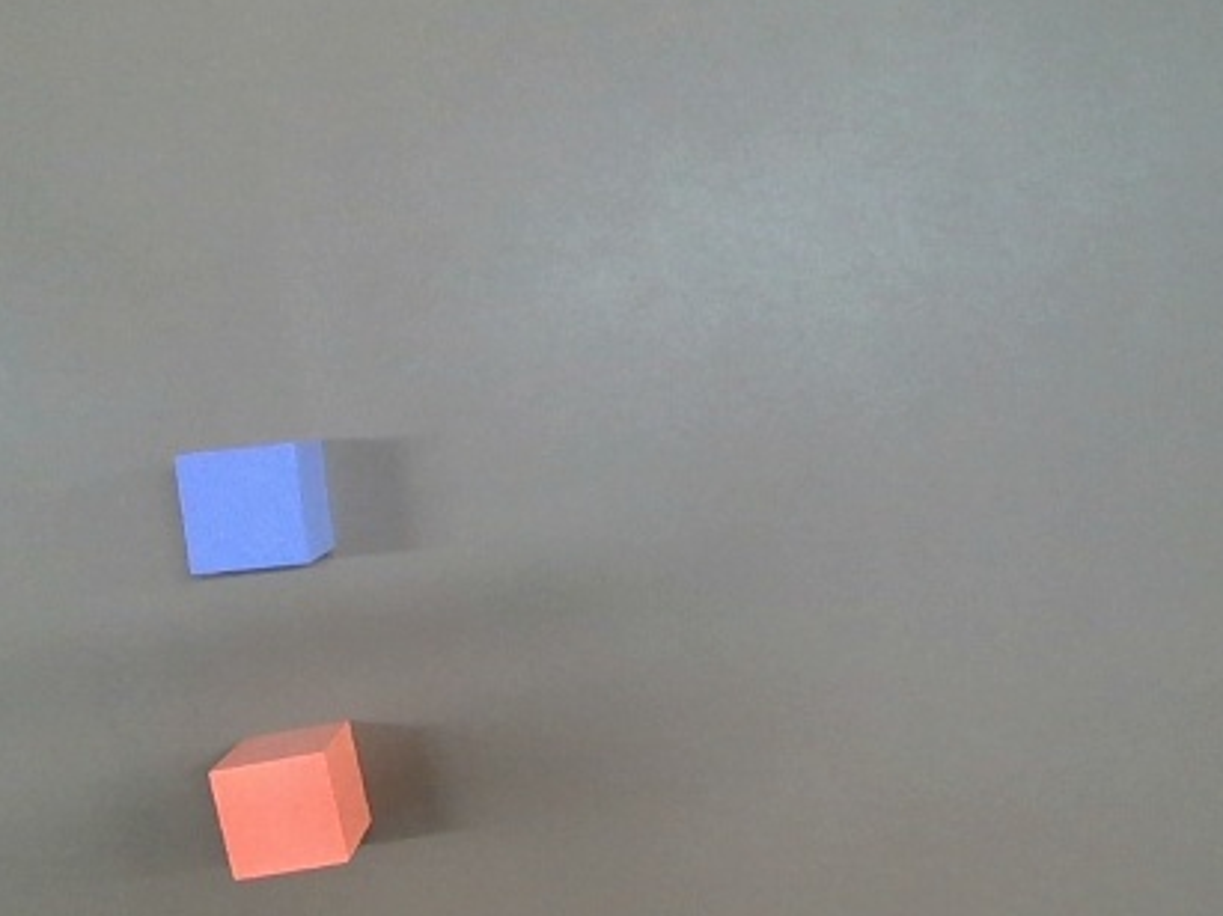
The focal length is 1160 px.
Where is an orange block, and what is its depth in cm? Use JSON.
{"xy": [290, 795], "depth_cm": 59.2}
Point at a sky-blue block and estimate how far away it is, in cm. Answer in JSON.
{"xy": [257, 513], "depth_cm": 57.1}
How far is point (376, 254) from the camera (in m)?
0.610
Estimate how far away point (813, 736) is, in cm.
64.2
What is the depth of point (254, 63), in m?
0.597
